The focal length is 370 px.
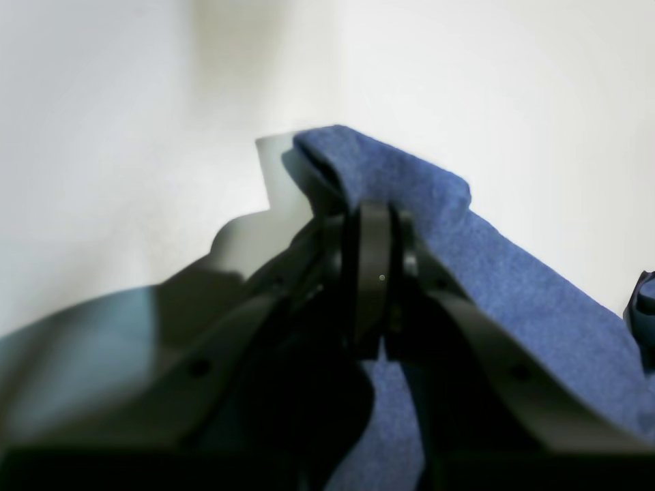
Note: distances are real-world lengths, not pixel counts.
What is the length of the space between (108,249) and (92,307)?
0.65 inches

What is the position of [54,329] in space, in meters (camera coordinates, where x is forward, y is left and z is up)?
(0.104, 0.070, -0.022)

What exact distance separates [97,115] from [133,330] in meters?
0.060

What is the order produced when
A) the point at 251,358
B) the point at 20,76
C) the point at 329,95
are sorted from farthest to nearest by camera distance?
the point at 329,95 > the point at 20,76 > the point at 251,358

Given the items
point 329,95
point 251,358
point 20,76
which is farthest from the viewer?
point 329,95

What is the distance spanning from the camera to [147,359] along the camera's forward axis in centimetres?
11.5

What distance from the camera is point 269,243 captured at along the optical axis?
0.432 ft

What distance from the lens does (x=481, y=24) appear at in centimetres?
18.0

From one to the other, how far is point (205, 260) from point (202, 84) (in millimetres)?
54

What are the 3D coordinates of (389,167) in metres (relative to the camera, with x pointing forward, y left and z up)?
(0.134, -0.023, 0.028)

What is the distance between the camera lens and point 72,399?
0.106 m

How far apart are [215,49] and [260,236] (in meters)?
0.060

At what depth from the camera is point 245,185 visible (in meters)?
0.126

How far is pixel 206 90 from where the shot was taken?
11.8 cm

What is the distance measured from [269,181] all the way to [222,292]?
4.0 centimetres

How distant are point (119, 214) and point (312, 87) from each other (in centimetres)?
7.6

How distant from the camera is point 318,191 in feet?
0.429

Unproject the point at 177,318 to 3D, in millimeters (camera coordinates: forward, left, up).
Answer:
(118, 45, -22)

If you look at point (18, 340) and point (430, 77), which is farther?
point (430, 77)

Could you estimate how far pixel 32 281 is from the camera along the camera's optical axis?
0.100 m

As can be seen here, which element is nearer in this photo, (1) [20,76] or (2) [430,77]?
(1) [20,76]

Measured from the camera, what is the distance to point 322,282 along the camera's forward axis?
9.4 cm

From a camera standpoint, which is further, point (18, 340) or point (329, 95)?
point (329, 95)
